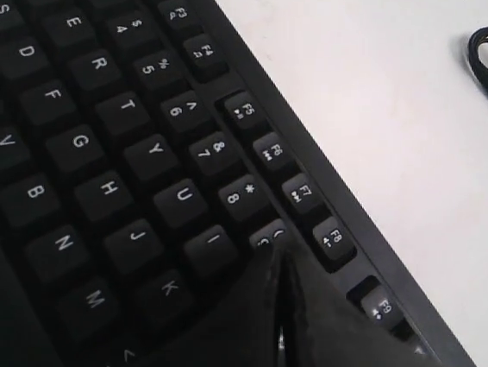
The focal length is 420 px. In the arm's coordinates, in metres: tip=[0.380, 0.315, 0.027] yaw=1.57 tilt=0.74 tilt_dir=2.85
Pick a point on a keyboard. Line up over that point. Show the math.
Keyboard: at (158, 160)
Going straight down, the gripper lands at: (263, 300)
Error right in the picture ≈ -0.038 m
Error up in the picture ≈ 0.045 m
Picture right, in the arm's axes = (cos(yaw), sin(yaw)) = (cos(1.57), sin(1.57)) = (0.001, 1.000)
Picture up, in the arm's axes = (-sin(yaw), cos(yaw)) = (-1.000, 0.001)
Move = error right × picture right + error up × picture up = -0.038 × (0.001, 1.000) + 0.045 × (-1.000, 0.001) = (-0.045, -0.038) m
New position = tip + move = (0.380, 0.315) + (-0.045, -0.038) = (0.335, 0.277) m
Length of the move = √((-0.045)² + (-0.038)²) = 0.059 m
Already lined up (within 0.02 m)? 0.059 ≥ 0.02, so no
